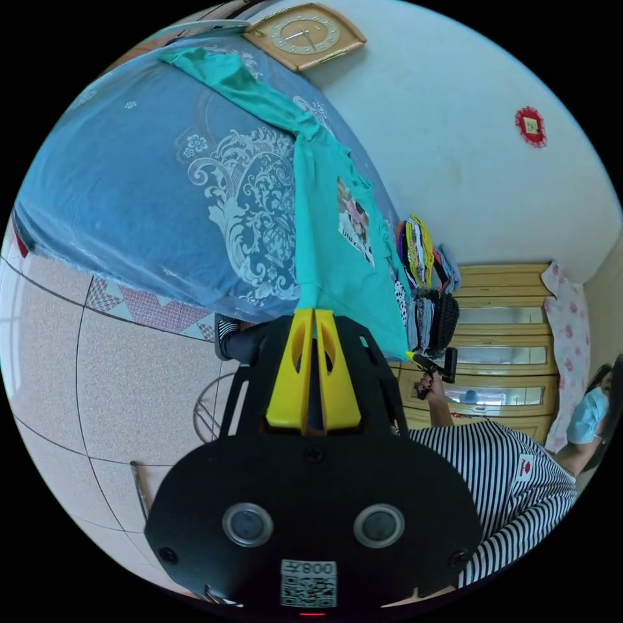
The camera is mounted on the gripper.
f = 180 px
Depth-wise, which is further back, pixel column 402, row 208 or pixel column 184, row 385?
It would be pixel column 402, row 208.
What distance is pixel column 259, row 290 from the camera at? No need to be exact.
About 55 centimeters.
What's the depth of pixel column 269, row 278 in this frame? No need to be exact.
55 centimeters, roughly.
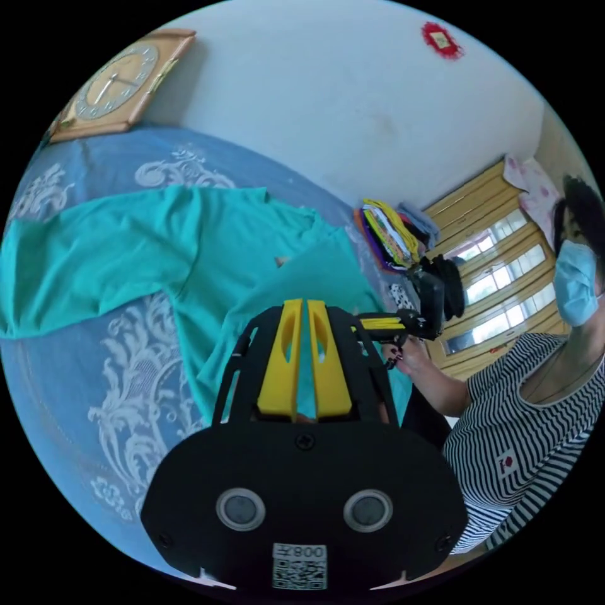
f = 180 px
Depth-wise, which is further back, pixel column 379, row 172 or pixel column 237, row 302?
It would be pixel column 379, row 172.
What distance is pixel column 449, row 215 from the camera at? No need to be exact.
About 174 centimeters.
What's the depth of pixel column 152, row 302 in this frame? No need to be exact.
28 centimeters, roughly.
